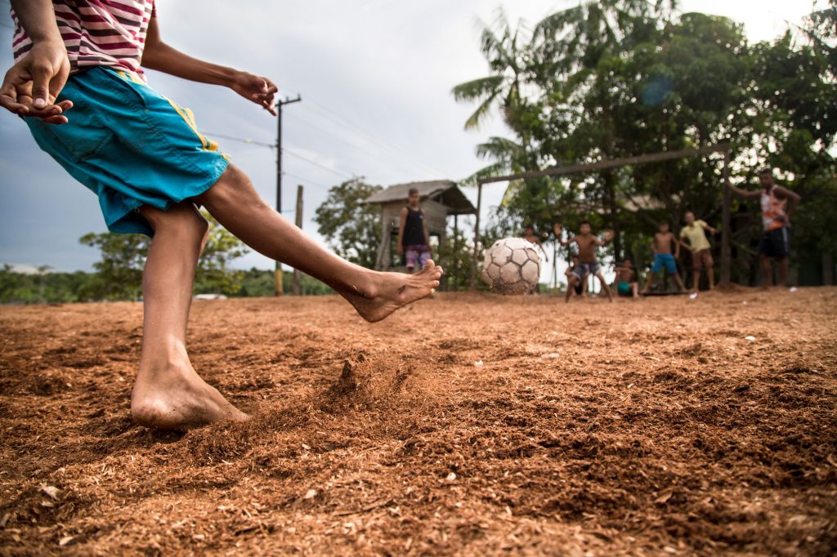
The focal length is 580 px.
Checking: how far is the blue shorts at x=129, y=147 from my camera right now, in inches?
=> 38.8 in
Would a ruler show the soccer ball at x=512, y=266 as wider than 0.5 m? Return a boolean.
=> false
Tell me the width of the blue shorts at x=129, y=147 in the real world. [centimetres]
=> 29.4 cm
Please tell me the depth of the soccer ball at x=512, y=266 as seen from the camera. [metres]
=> 2.153 m
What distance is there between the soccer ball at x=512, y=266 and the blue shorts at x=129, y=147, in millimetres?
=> 1451 mm
